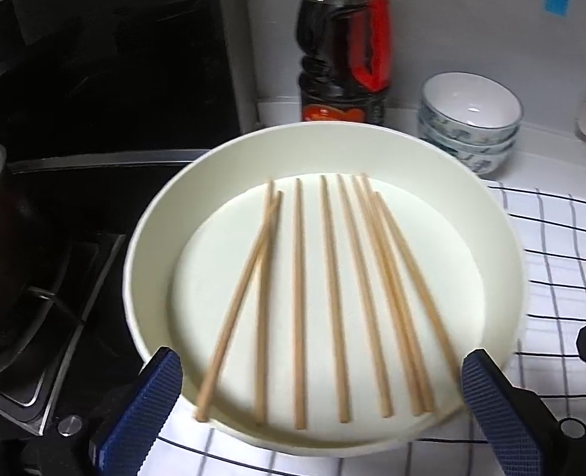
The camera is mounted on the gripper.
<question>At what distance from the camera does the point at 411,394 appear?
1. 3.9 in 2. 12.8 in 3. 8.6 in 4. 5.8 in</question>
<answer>3</answer>
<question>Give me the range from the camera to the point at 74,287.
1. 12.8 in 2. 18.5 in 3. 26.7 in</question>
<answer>1</answer>
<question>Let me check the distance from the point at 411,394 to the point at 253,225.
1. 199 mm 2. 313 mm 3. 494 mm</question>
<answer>1</answer>
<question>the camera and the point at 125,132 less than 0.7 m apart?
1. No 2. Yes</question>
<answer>2</answer>
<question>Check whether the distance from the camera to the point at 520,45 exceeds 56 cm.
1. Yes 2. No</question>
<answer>2</answer>
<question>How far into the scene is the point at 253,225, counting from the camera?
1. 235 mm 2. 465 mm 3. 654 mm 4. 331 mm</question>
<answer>4</answer>
